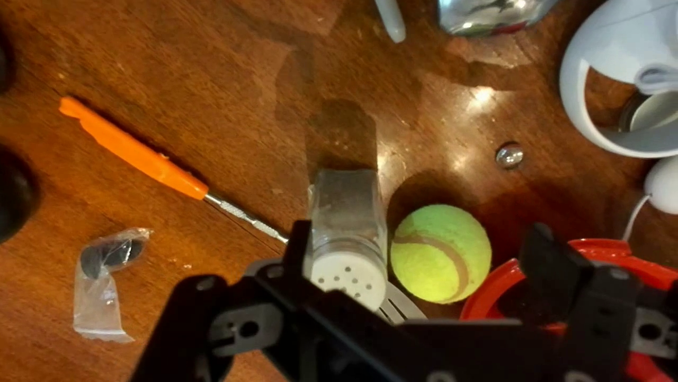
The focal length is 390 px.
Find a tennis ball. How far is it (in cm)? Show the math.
Location: (441, 251)
Endpoints: (393, 240), (488, 267)
Size in the image = sqrt((488 - 393)^2 + (267 - 240)^2) = 99 px
True size: about 6.0 cm
Depth = focal length * true size / size in the image = 390 * 6.0 / 99 = 23.6 cm
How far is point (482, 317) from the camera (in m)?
0.266
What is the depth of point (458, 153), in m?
0.261
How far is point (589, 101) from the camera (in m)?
0.245
